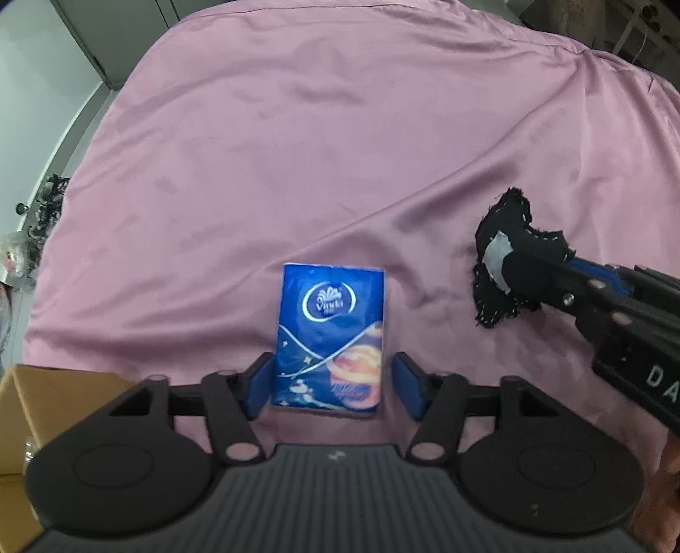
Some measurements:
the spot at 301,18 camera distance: 23.3 cm
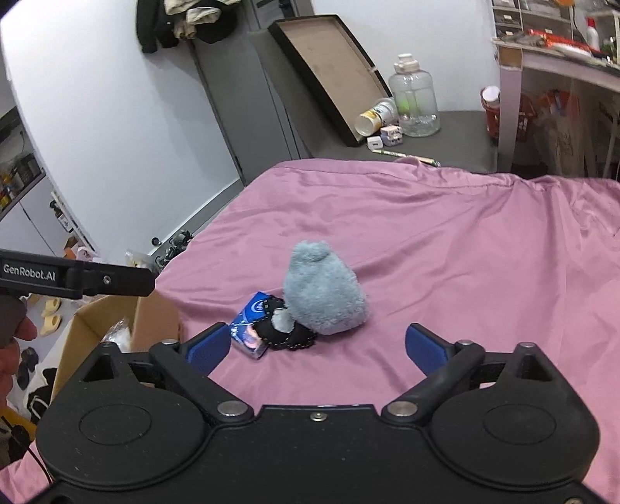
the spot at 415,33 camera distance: 69.2 cm
